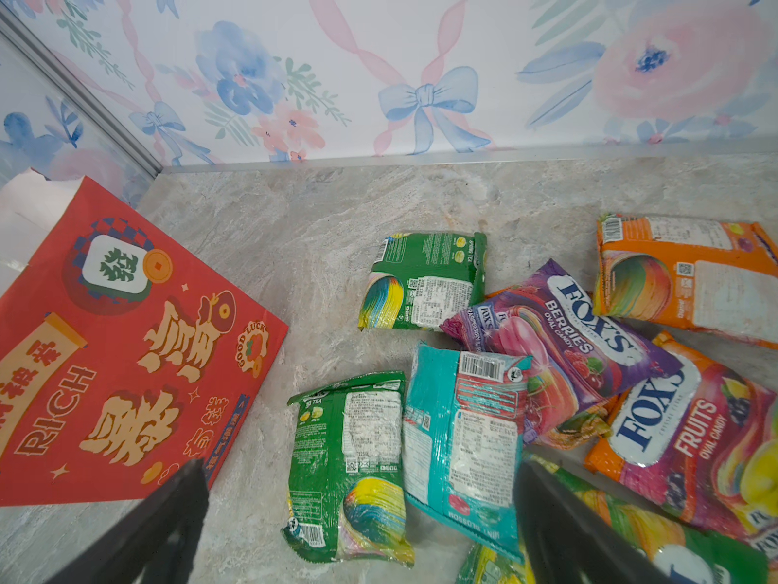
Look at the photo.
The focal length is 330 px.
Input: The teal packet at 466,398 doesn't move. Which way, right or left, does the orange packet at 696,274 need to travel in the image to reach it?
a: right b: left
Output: b: left
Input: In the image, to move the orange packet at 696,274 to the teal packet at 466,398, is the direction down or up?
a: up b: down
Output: b: down
